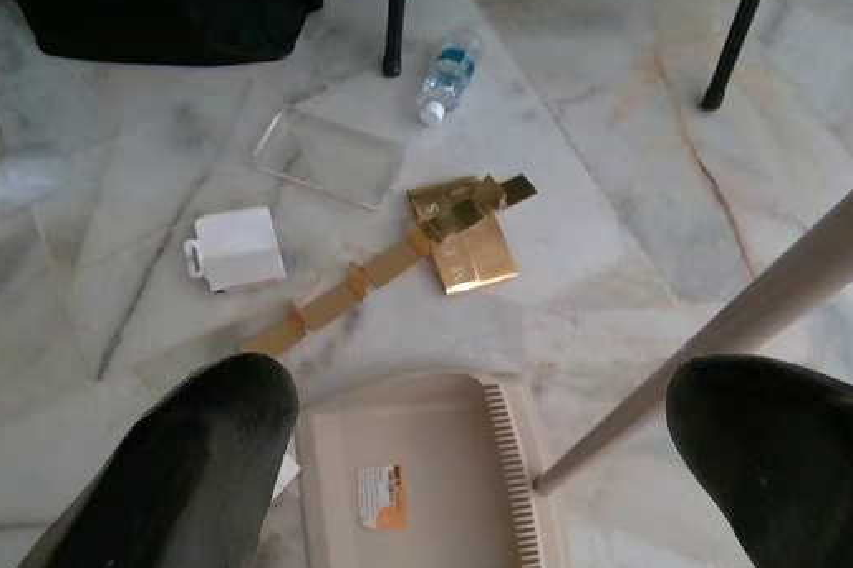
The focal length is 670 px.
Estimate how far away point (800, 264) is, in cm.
22.6
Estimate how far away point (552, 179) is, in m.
0.805
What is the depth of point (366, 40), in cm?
86.7
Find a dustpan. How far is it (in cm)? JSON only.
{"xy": [386, 565], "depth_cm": 63.2}
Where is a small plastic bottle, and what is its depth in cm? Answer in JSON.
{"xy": [457, 60], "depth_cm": 81.5}
